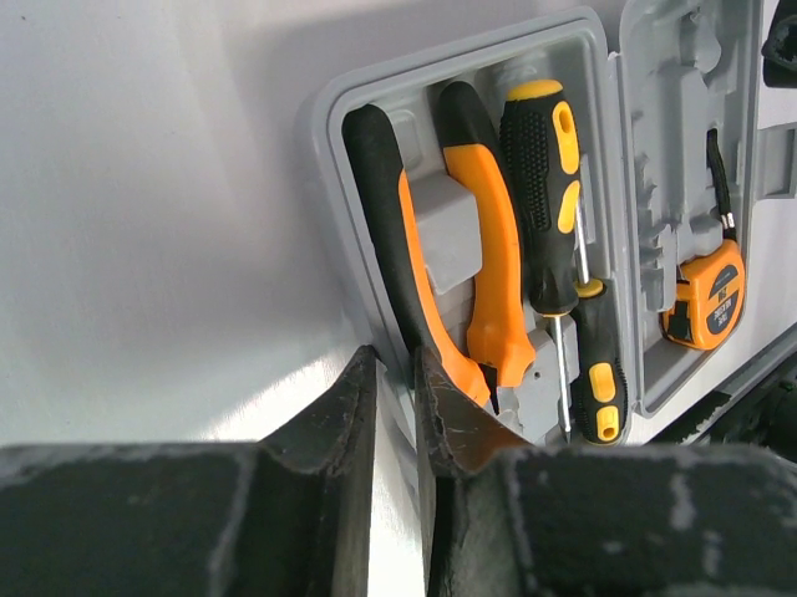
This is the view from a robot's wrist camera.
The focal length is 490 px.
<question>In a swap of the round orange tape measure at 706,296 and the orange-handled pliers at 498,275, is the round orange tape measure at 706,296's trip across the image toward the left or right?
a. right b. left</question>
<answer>b.</answer>
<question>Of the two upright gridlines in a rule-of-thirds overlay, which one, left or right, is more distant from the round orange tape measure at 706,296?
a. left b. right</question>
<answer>a.</answer>
